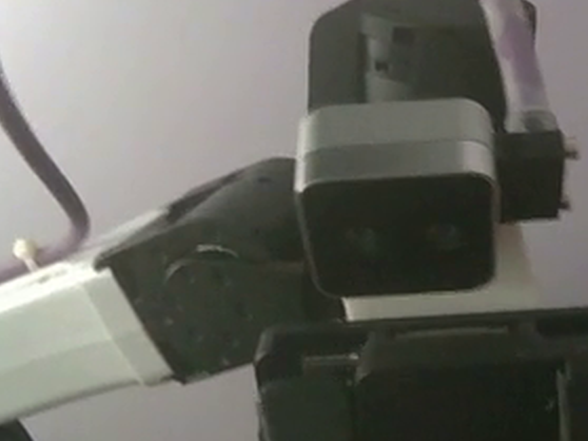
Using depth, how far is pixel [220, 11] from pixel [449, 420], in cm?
about 58cm
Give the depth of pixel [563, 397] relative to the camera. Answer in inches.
about 8in
